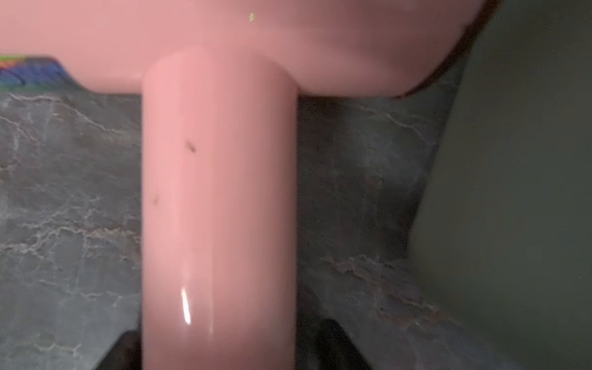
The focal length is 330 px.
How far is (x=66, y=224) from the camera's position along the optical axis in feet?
0.298

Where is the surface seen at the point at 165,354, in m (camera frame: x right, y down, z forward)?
(-0.026, 0.031, 0.060)

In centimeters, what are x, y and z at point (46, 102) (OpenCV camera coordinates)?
(-8.2, -2.5, 9.1)

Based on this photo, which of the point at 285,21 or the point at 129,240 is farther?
the point at 129,240

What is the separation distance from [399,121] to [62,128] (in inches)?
4.26

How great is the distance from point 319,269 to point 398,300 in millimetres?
25

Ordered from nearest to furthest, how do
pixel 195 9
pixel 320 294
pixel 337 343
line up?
pixel 195 9 → pixel 337 343 → pixel 320 294

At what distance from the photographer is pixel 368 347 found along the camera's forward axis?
10.6 centimetres

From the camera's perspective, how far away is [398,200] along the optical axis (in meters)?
0.109

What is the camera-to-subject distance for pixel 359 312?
106mm

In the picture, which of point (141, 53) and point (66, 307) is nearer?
point (141, 53)

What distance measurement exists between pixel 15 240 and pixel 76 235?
20 millimetres

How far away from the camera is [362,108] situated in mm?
109

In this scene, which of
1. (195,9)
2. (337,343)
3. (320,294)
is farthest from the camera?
(320,294)

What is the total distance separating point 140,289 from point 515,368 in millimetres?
113

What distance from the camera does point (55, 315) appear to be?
0.089 meters

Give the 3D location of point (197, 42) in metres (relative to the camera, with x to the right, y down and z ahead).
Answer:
(-0.018, -0.024, 0.056)

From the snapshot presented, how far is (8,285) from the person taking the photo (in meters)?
0.087

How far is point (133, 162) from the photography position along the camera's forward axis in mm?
95

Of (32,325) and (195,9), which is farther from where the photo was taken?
(32,325)

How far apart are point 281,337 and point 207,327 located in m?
0.016

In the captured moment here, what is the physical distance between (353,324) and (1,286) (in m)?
0.110

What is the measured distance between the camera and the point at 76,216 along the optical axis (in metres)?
0.091
